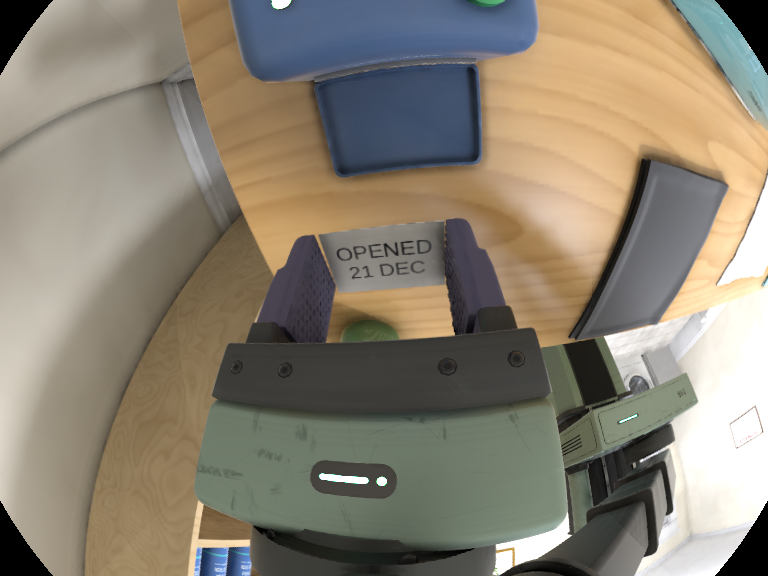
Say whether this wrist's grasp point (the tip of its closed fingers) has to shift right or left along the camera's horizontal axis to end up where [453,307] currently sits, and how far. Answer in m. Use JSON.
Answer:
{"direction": "right", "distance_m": 0.031}

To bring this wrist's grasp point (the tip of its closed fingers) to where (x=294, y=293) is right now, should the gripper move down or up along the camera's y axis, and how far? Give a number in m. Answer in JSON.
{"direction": "down", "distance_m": 0.018}

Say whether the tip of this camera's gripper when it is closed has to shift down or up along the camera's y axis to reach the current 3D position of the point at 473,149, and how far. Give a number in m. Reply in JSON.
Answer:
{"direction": "up", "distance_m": 0.077}

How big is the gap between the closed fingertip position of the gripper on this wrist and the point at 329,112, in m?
0.102

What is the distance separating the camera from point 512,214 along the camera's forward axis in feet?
0.617

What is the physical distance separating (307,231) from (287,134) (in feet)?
0.268

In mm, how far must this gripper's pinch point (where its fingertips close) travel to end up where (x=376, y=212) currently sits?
77

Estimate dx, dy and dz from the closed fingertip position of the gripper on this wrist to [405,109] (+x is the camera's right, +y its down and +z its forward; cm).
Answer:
(1.3, -9.5, 0.8)

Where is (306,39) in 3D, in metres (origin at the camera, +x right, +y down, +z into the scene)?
(-0.028, -0.089, 0.062)

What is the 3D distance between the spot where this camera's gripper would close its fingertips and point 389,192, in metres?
0.075

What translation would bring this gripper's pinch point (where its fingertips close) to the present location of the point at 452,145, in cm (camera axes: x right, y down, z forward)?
(4.5, -7.8, 2.3)

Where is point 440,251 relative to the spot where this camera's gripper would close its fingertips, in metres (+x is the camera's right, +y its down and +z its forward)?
(0.028, -0.002, -0.003)

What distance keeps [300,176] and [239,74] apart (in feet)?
0.302

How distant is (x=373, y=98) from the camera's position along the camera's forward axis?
13.4 centimetres

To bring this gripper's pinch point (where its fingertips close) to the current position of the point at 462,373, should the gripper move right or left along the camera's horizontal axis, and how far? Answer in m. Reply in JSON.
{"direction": "right", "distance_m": 0.019}

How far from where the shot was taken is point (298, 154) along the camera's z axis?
0.163 metres

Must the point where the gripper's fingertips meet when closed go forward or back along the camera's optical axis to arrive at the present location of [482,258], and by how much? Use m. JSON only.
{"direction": "back", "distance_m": 0.038}

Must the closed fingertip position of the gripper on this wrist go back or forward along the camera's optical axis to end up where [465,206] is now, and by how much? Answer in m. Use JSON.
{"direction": "forward", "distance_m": 0.057}

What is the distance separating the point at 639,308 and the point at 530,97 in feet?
1.068

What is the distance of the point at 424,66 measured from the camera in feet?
0.375
